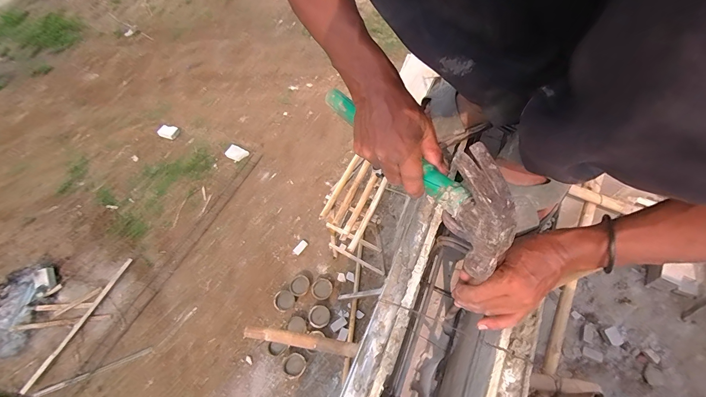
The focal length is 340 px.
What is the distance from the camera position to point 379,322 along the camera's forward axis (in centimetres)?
41.0

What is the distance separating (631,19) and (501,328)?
323 mm

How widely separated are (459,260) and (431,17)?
430 mm

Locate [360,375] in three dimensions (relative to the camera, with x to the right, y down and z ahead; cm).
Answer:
(0.9, 20.3, 38.5)

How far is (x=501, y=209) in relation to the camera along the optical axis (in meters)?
0.28

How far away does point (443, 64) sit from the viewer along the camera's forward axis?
0.35 meters

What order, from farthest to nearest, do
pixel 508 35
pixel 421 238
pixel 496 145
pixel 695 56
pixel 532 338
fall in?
pixel 496 145, pixel 421 238, pixel 532 338, pixel 508 35, pixel 695 56

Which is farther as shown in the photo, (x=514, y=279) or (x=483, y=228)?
(x=514, y=279)

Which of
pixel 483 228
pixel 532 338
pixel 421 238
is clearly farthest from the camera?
pixel 421 238

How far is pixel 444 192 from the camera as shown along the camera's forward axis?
1.072 ft

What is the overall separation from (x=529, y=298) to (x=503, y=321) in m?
0.04

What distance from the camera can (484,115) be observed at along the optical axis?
488 millimetres

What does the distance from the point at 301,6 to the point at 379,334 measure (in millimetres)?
384

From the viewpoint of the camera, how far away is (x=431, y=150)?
0.35m

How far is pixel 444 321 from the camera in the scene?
1.841 feet

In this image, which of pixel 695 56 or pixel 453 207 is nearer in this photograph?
pixel 695 56

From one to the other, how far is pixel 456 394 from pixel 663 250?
1.021 ft

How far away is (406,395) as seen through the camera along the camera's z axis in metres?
0.52

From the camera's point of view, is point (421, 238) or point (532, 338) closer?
point (532, 338)

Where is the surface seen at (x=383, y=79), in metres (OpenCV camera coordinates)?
(0.031, -0.124, 0.349)

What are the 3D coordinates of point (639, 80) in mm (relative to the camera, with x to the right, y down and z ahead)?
(122, -50, 143)

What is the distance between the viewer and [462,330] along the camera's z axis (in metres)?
0.54

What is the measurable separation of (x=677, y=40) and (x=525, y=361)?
365mm
